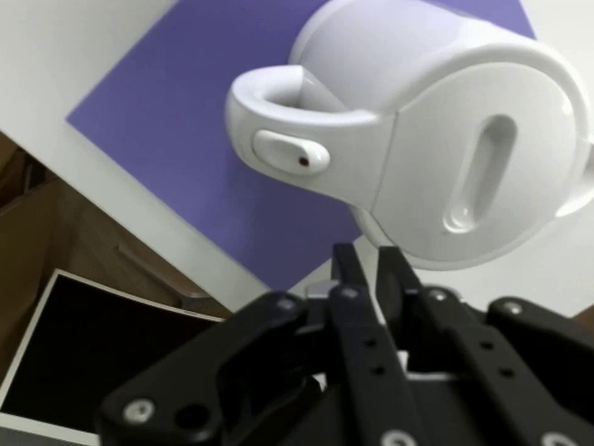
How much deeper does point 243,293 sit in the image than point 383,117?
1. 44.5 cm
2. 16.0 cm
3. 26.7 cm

3

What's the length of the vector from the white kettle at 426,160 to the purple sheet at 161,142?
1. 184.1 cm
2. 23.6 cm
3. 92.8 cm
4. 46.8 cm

2

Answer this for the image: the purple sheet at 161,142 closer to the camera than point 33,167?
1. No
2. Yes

2

